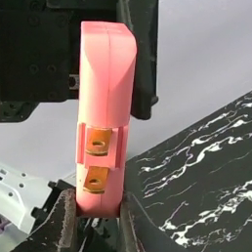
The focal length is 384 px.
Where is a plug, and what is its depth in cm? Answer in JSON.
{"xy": [103, 100], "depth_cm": 11.1}
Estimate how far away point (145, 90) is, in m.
0.148
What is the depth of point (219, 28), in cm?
70.0
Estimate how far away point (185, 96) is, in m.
0.765
